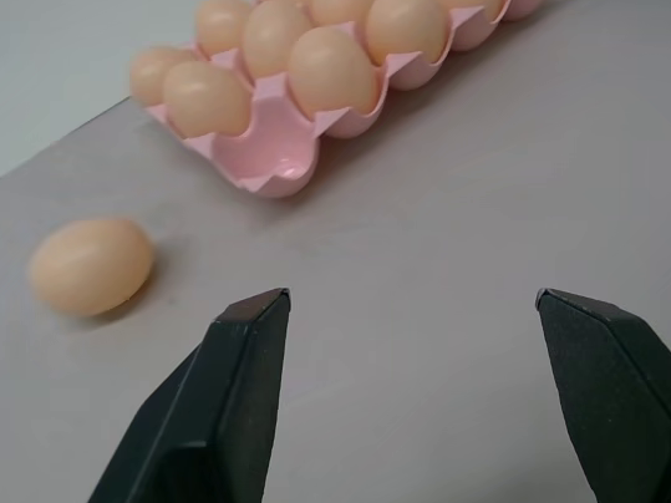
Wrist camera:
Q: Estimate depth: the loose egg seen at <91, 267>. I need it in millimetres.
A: 194
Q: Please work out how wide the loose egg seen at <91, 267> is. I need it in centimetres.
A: 4.9
